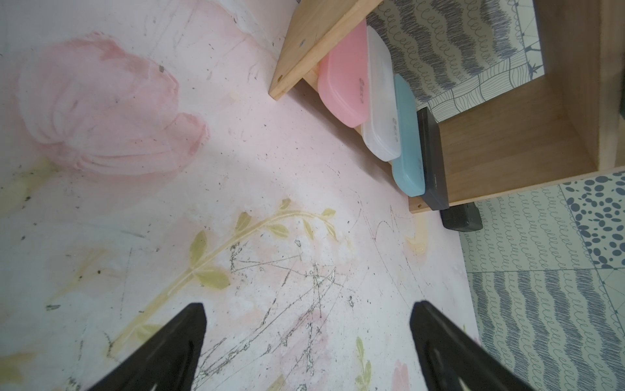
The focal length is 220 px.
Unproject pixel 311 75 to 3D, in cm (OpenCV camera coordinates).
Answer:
(0.3, -12.2, 24.9)

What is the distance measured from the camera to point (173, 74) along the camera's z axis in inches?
7.97

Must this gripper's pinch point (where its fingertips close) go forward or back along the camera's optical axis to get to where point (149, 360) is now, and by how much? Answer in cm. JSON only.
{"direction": "back", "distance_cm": 3.0}

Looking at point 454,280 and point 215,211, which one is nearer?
point 215,211

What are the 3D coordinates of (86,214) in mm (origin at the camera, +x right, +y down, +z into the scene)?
(-143, 15, 141)

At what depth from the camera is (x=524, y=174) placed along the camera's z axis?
367mm

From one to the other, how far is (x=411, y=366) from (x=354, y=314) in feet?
0.522

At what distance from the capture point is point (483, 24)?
16.74 inches

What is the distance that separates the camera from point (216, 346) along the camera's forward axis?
17.2cm

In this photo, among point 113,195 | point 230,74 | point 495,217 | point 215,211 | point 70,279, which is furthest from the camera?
point 495,217

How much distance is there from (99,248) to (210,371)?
0.373ft

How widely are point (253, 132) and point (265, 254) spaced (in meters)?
0.127

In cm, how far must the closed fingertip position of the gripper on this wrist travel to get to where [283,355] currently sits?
14.9

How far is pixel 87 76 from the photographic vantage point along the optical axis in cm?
15.9

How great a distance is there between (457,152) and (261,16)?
0.443 meters

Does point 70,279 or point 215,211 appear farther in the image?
point 215,211

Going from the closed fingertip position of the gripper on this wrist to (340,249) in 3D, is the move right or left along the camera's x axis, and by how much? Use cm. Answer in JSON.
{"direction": "right", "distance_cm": 4.3}

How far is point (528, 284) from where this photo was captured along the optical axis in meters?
0.621

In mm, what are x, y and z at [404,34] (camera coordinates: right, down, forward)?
(199, -302, 453)

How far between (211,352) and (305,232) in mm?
138

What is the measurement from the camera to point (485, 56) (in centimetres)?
47.8

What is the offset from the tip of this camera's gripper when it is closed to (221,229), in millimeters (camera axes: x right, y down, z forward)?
(-78, -17, 103)

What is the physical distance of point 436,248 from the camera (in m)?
0.546

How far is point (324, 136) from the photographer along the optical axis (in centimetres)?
34.0

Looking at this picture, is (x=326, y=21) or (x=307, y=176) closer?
(x=326, y=21)

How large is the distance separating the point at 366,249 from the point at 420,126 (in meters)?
0.260

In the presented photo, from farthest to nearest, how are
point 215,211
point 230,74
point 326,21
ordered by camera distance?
point 230,74 → point 326,21 → point 215,211
